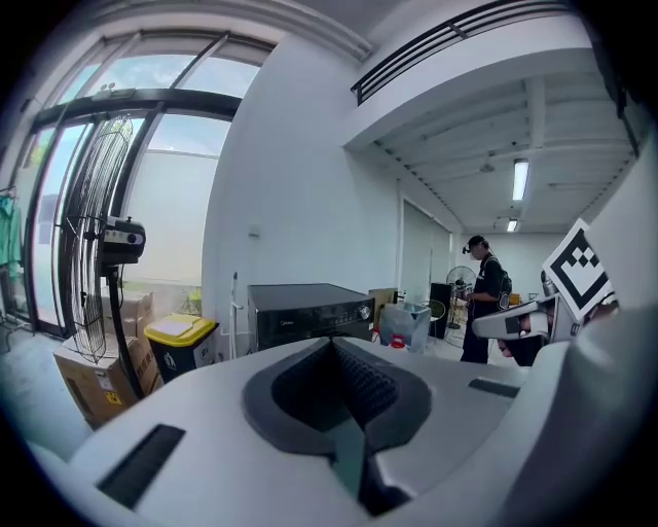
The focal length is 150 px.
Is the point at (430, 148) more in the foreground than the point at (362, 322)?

no

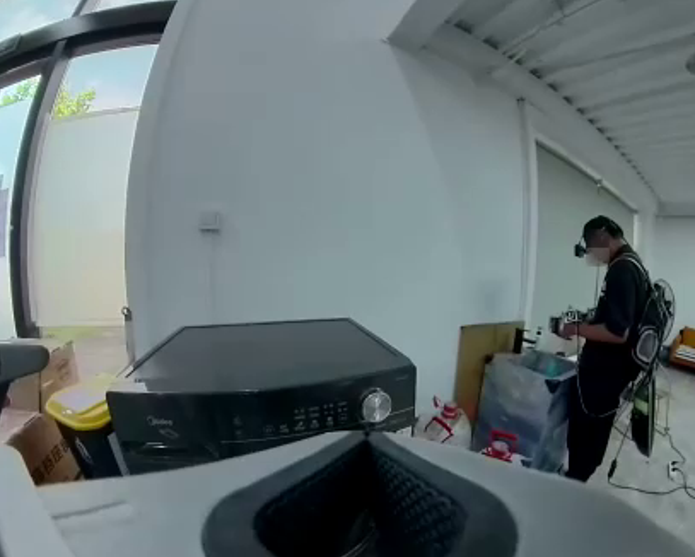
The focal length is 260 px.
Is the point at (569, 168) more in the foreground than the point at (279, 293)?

no

